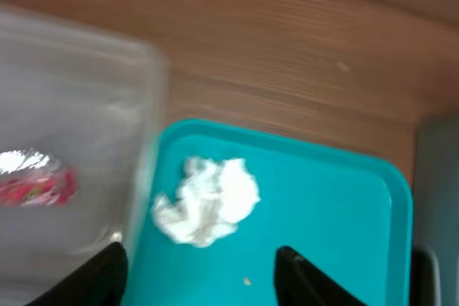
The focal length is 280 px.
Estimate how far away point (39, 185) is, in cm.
27.2
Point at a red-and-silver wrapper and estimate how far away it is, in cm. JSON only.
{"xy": [6, 184], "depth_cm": 26.7}
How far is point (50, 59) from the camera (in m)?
0.287
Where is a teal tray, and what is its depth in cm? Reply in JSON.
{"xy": [331, 235], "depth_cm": 31.5}
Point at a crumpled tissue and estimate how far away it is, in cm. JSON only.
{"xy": [207, 202], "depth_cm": 26.0}
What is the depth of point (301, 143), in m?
0.314
